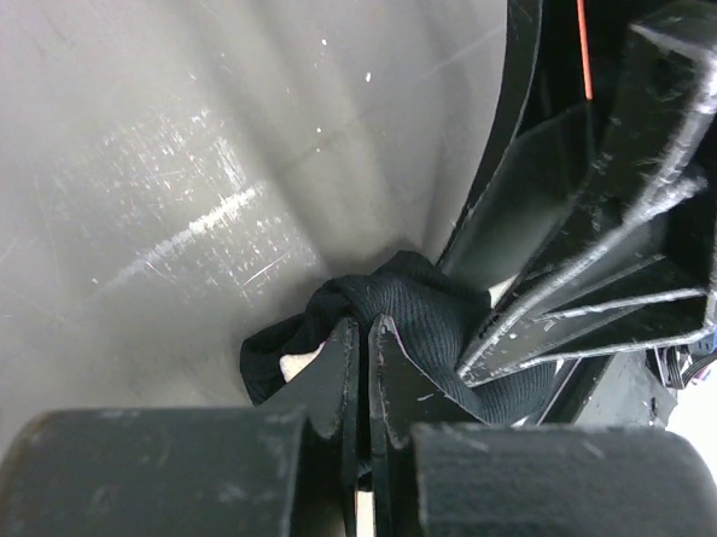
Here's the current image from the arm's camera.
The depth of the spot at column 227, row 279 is 0.14 m.
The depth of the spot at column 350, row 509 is 0.07 m.
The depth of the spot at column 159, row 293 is 0.13 m.
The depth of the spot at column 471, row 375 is 0.15 m.
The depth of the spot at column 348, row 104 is 0.17 m.
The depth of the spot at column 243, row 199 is 0.14 m.
